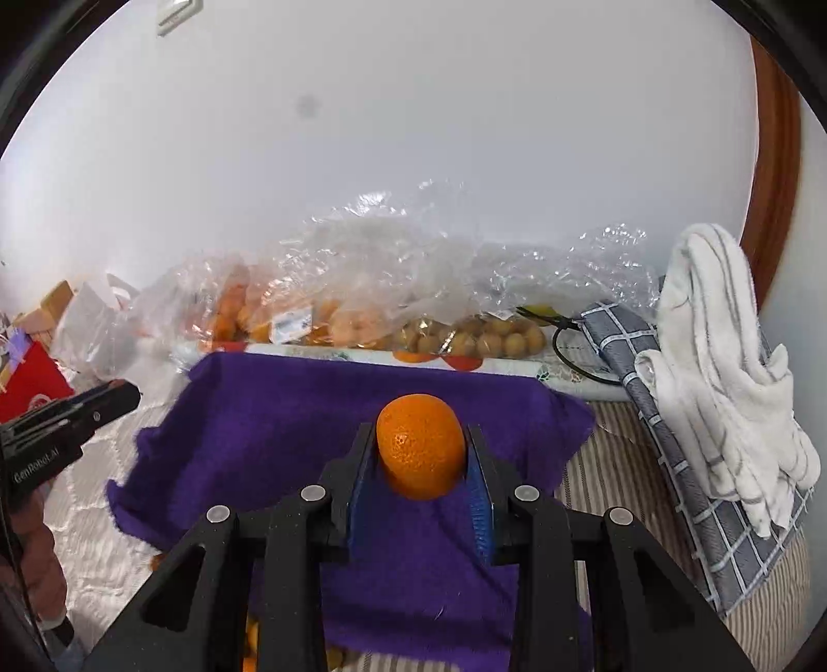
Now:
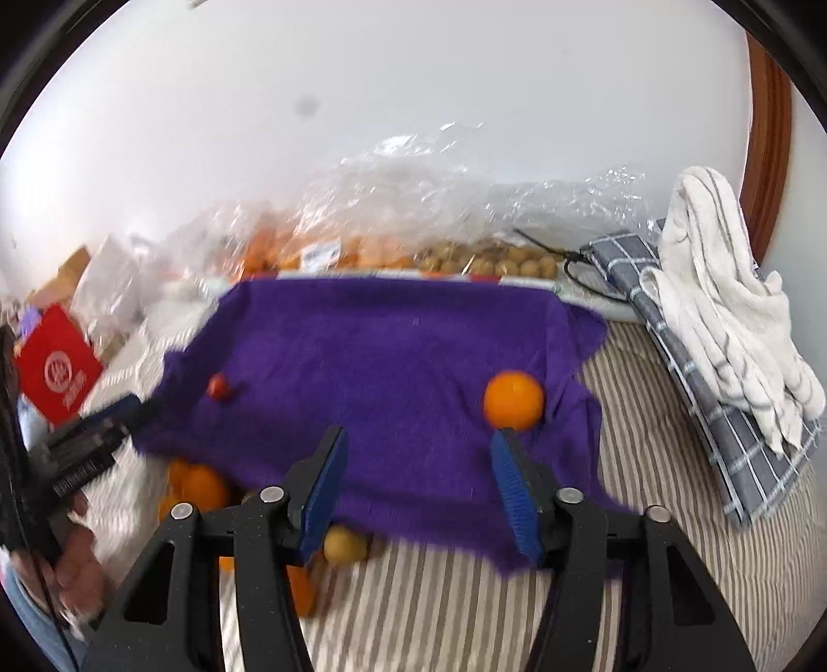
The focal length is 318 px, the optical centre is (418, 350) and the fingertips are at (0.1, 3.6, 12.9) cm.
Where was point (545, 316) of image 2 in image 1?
[529, 404]
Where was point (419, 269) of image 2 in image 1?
[394, 350]
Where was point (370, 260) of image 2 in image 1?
[343, 336]
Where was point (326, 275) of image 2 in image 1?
[296, 353]
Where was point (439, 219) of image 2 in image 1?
[417, 289]
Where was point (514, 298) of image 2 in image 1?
[495, 385]
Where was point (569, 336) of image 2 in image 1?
[554, 426]
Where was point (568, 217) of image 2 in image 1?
[560, 289]
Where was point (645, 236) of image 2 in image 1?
[644, 314]
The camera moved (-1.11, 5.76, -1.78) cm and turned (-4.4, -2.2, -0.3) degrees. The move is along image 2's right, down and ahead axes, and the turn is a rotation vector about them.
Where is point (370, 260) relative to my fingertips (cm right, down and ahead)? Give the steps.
In image 1: (343, 336)
Lens distortion: small
Without the rotation = (343, 336) rotated by (4.4, 2.2, 0.3) degrees = (355, 311)
Disparity in y = 311 - 260 = 51 px
Pixels from centre = 311 - 350 = -39 px
Depth = (focal length · move down - pixels from centre · move ahead) / disparity = (318 · 5.76 - (-39) · (-1.78)) / 51 = (1831.68 - 69.42) / 51 = 1762.26 / 51 = 34.6 cm
Right of the camera ≈ -5.4 cm
Down from the camera ≈ -10.1 cm
Offset = (right, down, depth) - fingertips = (-5.4, -10.1, 34.6) - (0.1, 3.6, 12.9) = (-5.5, -13.7, 21.7) cm
Between the fingers? no
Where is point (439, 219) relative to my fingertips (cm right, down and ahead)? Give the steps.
In image 1: (417, 289)
Lens distortion: too large to triangulate
Estimated depth ≈ 32.3 cm
Right of the camera ≈ 2.2 cm
Down from the camera ≈ -14.1 cm
Offset = (right, down, depth) - fingertips = (2.2, -14.1, 32.3) - (0.1, 3.6, 12.9) = (2.1, -17.7, 19.4) cm
Between the fingers? no
